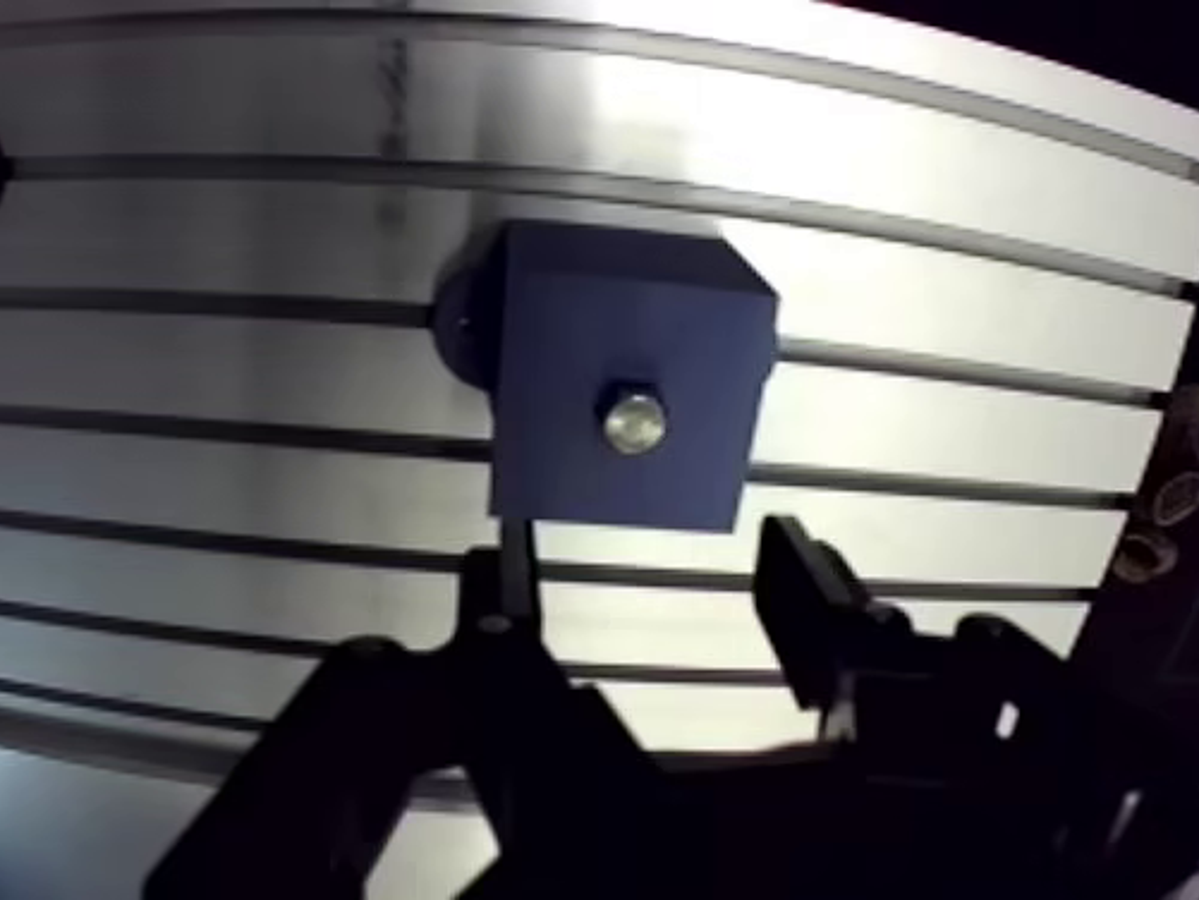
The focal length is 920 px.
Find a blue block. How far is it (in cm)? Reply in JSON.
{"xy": [642, 307], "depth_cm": 24.1}
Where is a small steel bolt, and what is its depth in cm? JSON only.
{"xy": [635, 417], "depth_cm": 24.7}
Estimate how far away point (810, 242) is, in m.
0.298
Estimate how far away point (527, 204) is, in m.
0.297
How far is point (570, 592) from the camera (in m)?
0.366
